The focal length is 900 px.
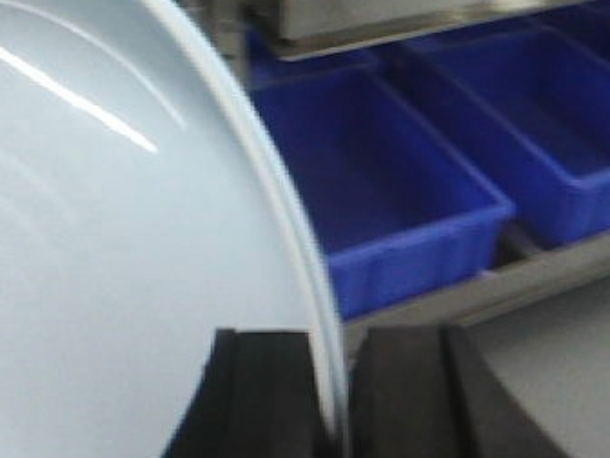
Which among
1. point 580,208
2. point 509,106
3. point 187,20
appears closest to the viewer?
point 187,20

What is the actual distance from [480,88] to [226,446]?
1.829 metres

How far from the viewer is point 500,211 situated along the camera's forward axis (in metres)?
1.355

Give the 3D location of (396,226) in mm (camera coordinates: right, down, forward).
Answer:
(157, -5, 1545)

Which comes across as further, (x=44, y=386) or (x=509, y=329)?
(x=509, y=329)

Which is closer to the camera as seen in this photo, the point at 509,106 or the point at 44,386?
the point at 44,386

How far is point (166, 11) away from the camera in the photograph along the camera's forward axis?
13.8 centimetres

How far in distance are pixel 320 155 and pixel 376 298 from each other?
1.689 ft

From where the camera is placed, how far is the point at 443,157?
4.877 ft

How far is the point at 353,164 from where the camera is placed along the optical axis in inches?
68.63

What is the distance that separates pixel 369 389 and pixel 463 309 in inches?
52.50

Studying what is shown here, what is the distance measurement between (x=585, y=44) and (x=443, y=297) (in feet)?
2.861

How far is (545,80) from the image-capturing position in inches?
74.13

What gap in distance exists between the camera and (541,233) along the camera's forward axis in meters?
1.512

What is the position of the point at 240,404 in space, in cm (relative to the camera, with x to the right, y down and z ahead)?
(-0.7, 1.9, 9.9)

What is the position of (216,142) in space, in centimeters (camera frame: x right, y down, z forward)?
(-1.5, -1.4, 14.8)

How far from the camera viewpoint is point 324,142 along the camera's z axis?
1.770 metres

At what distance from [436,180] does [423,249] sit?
240 mm

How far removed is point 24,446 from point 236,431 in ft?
0.287

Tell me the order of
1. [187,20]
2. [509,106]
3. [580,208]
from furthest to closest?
[509,106], [580,208], [187,20]

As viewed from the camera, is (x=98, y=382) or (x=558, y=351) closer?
(x=98, y=382)

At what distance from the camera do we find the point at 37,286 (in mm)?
166

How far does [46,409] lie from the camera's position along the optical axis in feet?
0.547
